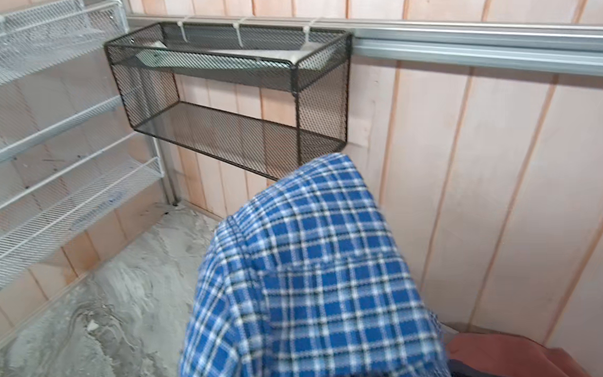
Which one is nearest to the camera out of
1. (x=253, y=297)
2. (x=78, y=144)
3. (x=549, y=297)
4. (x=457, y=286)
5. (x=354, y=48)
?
(x=253, y=297)

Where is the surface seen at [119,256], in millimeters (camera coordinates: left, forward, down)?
(379, 679, 132)

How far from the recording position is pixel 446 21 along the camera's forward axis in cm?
39.4

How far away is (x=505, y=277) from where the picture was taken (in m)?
0.494

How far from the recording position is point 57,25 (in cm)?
48.8

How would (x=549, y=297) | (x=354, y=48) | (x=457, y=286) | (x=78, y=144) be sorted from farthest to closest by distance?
(x=78, y=144) → (x=457, y=286) → (x=549, y=297) → (x=354, y=48)

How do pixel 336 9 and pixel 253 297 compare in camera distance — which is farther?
pixel 336 9

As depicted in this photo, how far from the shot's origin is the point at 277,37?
1.496 ft

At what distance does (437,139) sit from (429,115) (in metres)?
0.030

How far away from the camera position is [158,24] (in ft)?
1.807

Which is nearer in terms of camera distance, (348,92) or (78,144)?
(348,92)

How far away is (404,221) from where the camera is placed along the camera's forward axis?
541mm

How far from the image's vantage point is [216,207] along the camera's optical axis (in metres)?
0.784

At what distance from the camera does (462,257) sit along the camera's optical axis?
514mm

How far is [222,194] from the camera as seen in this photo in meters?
0.751

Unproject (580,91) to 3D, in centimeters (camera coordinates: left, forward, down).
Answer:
(-24.7, 37.1, -8.3)

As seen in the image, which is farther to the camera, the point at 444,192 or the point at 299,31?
the point at 444,192

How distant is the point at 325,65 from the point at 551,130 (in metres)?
0.229

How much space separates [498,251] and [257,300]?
0.477 meters

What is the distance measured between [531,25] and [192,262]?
1.919 feet

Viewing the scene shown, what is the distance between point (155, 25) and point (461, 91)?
46.2 cm

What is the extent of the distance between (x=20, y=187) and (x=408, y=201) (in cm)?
60.1

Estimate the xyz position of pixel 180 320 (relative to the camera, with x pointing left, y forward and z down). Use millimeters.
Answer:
(203, 560, 205)
